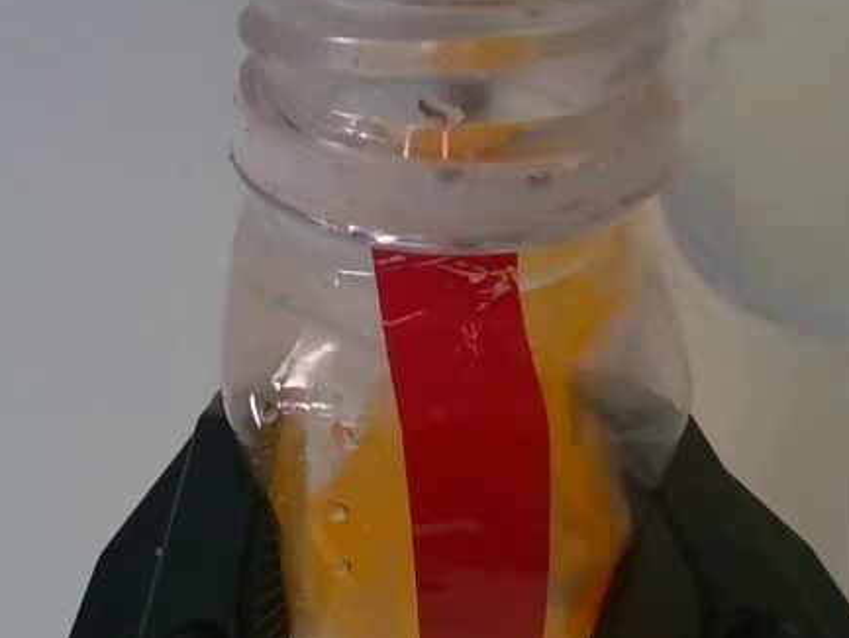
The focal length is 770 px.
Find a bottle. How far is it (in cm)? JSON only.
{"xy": [457, 383], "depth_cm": 6.3}
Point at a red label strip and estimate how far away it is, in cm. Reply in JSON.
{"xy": [457, 344], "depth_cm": 6.6}
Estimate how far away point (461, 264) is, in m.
0.069
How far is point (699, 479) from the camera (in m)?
0.067
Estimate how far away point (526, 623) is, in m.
0.069
